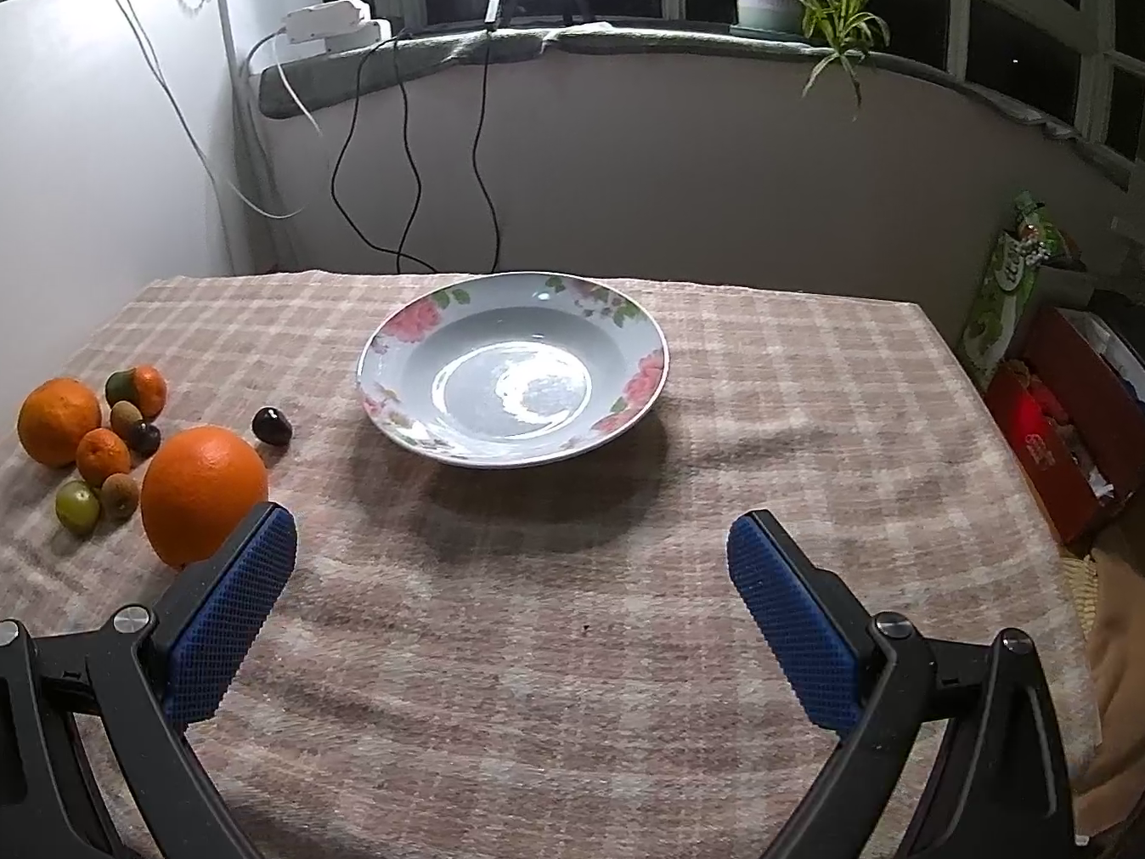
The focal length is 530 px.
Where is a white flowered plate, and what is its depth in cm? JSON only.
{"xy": [497, 371], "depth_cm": 32.9}
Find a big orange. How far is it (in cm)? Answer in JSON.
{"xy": [205, 478], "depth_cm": 20.5}
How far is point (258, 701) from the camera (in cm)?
16.8
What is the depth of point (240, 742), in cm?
15.1
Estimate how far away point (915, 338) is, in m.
0.33
